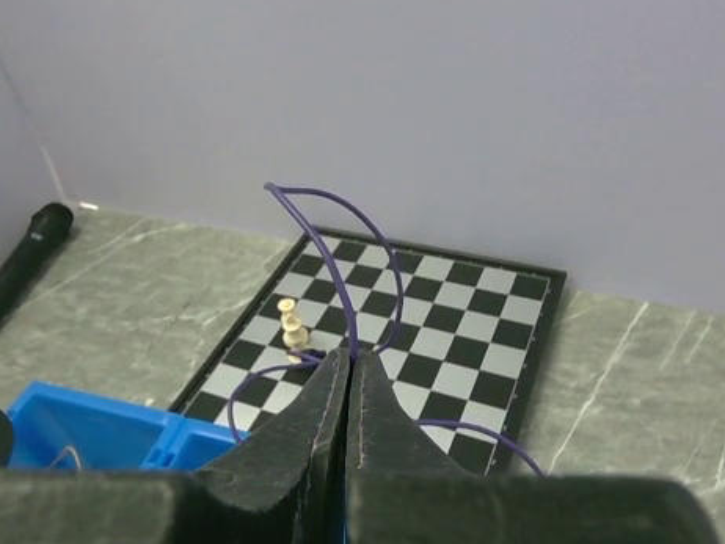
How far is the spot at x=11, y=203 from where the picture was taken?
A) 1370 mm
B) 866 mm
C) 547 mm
B) 866 mm
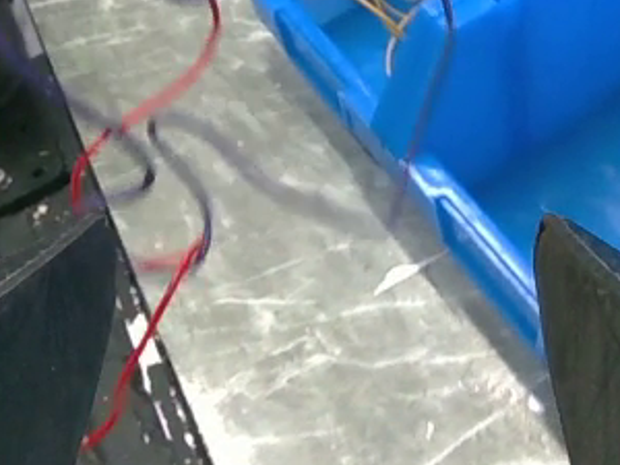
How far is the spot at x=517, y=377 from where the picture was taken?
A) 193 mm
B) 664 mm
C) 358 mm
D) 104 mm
C) 358 mm
